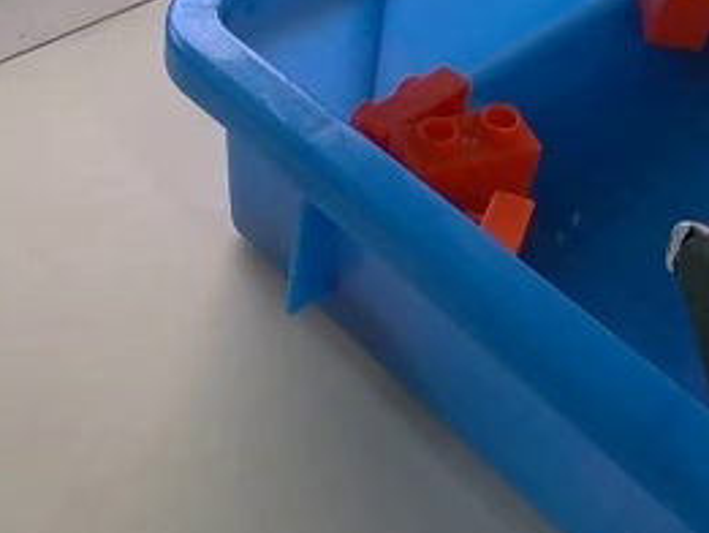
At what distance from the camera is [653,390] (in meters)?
0.154

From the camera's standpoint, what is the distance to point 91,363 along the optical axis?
208mm

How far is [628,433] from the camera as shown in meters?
0.153

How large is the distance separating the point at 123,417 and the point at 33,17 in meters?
0.131

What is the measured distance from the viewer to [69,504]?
0.189 m

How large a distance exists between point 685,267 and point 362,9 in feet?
0.461

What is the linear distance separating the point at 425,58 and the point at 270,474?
111 millimetres

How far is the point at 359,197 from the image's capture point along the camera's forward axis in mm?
177

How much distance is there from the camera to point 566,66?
0.921 feet

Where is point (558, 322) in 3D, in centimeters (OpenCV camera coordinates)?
(2.9, 0.8, 16.0)

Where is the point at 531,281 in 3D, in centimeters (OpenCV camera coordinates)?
(2.6, 0.2, 16.4)

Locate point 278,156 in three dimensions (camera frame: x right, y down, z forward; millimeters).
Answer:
(-14, -19, 186)

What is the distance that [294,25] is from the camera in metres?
0.220

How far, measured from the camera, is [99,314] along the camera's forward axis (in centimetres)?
21.6

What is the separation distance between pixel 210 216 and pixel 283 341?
3.8 centimetres

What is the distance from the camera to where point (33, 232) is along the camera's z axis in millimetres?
229
